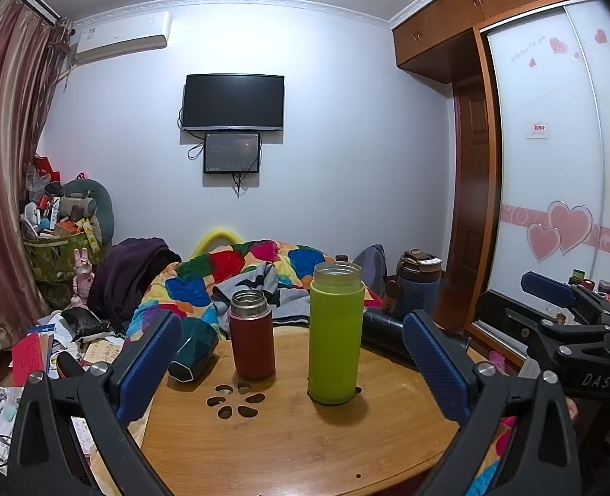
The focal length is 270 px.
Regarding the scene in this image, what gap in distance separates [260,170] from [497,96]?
1782 millimetres

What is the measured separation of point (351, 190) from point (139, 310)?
6.002 feet

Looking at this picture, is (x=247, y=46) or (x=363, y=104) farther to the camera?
(x=363, y=104)

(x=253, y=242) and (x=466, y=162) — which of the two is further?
(x=466, y=162)

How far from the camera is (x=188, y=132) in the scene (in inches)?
66.76

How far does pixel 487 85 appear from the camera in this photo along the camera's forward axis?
1.121 metres

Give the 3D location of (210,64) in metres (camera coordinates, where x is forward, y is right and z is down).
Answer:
(1.591, -0.714, -1.414)

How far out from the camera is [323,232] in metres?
2.173

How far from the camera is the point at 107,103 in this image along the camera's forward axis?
1.423m

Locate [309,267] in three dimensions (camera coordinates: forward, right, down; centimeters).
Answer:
(110.8, 2.0, 8.0)

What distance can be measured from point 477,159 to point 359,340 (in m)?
2.509

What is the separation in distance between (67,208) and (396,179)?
2709mm

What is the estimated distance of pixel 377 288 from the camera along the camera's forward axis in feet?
6.693

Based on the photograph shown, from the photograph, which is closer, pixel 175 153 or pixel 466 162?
pixel 175 153

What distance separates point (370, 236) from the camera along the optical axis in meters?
2.301

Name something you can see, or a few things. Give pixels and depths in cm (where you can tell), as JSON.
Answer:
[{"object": "round wooden table", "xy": [293, 455], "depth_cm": 22.4}, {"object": "wardrobe", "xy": [552, 200]}, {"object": "dark green cup", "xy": [193, 352], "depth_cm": 33.3}, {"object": "tall green cup", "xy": [335, 332], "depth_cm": 28.0}, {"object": "shorter red cup", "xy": [251, 340], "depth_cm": 33.4}, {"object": "colourful quilt", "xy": [228, 264], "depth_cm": 97.5}]

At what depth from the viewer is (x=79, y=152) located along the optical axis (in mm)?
1441

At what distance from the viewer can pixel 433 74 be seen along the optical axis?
198.2 centimetres
